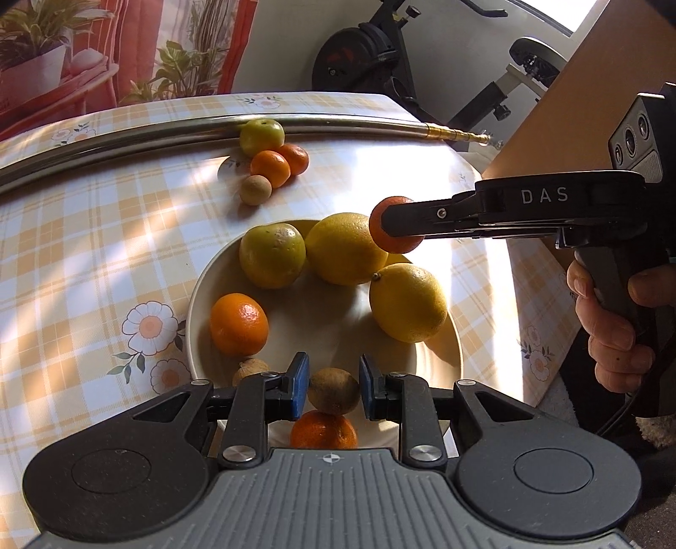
The distance from the camera to the surface at (346, 324) comes out to 24 centimeters.
Ranking the bowl at (199, 313) and the kiwi at (334, 391) by depth, the farther comes out as the bowl.
Of the surface at (251, 321) and the surface at (306, 42), the camera is closer to the surface at (251, 321).
The distance from the kiwi at (334, 391) to the bowl at (199, 313) is 10 centimeters.
